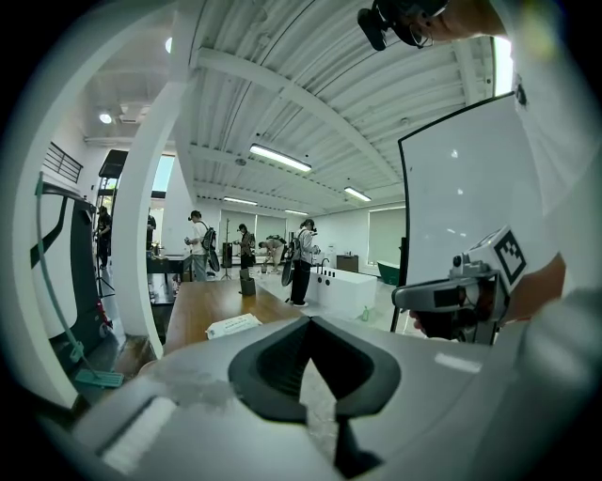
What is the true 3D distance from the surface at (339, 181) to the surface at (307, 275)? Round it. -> Just about 9 ft.
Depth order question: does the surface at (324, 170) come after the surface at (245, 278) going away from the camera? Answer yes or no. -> yes
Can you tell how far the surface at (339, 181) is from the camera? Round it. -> It's about 12 ft away.
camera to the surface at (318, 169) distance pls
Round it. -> Its depth is about 10 ft.
